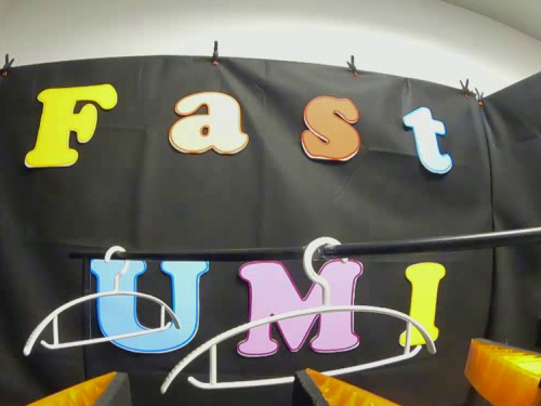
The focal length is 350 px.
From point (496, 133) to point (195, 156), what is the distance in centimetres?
109.5

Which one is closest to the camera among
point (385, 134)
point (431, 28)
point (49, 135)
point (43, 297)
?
point (43, 297)

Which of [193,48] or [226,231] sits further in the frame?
[193,48]

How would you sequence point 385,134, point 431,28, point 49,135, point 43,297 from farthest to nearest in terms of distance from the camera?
point 431,28 > point 385,134 > point 49,135 > point 43,297

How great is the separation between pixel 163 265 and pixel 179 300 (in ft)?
0.357

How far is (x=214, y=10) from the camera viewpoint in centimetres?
147.7

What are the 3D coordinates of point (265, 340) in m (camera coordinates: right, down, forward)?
(-0.002, 0.396, 0.820)

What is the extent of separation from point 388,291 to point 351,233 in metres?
0.221

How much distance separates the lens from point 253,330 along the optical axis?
32.28 inches

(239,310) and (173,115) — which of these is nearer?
(239,310)

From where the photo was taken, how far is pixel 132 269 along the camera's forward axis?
81.7cm

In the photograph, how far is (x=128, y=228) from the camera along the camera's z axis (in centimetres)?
86.8

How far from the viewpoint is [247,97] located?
1054mm

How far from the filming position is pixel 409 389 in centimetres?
86.1

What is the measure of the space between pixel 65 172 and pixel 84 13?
49.28 inches

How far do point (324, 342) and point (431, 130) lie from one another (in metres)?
0.833

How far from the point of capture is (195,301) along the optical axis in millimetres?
828

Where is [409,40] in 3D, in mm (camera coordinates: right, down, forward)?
(760, -947, 1517)

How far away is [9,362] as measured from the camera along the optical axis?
66.7cm

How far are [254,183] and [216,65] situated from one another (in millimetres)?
498

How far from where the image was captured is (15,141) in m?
0.850

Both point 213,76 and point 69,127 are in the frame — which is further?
point 213,76

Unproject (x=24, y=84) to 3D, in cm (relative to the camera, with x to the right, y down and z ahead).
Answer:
(-82.9, -48.8, 91.4)
